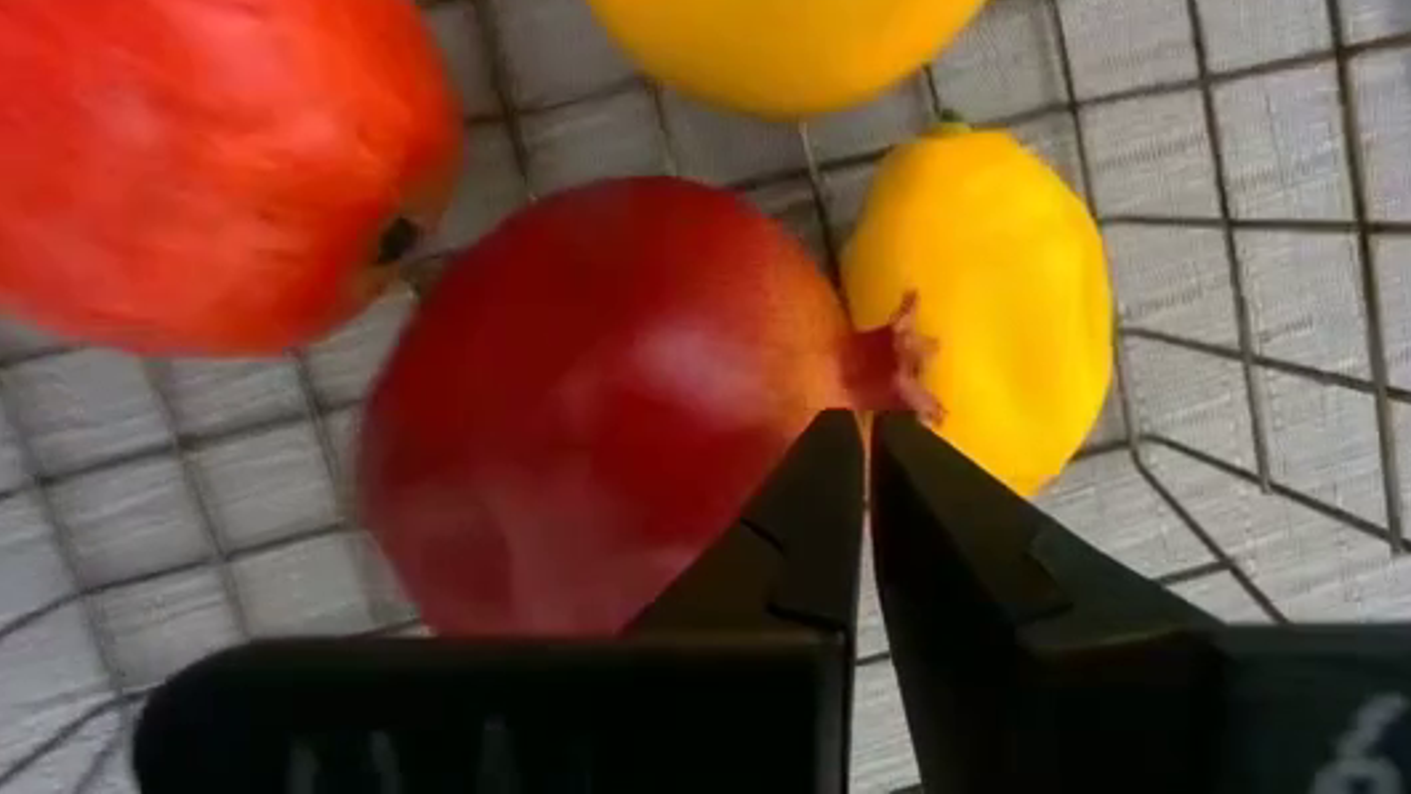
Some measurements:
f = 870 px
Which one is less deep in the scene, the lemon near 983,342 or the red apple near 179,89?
The red apple is nearer.

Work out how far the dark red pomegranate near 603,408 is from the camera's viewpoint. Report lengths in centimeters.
12.6 cm, roughly.

